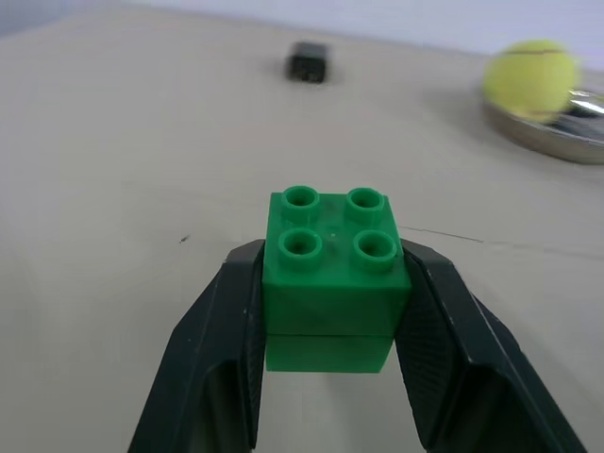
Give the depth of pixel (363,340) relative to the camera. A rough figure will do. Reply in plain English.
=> Relative to the camera, pixel (363,340) sits at a depth of 87 mm.
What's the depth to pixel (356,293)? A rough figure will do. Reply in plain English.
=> From where the picture was taken, pixel (356,293) is about 76 mm away.
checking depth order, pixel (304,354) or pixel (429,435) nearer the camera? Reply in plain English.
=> In the comparison between pixel (304,354) and pixel (429,435), the closer to the camera is pixel (429,435).
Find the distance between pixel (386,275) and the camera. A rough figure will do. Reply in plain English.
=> From the lens, pixel (386,275) is about 78 mm away.
